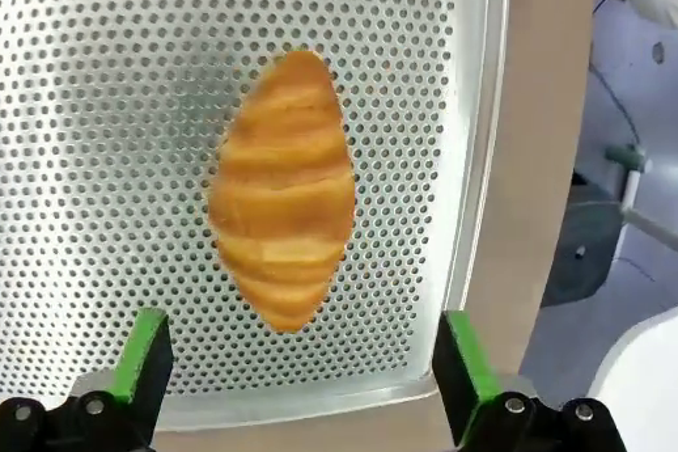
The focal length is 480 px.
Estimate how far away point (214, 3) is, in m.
0.216
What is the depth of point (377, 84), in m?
0.245
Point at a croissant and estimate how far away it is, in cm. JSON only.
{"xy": [283, 184], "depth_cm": 20.5}
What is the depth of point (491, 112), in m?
0.256
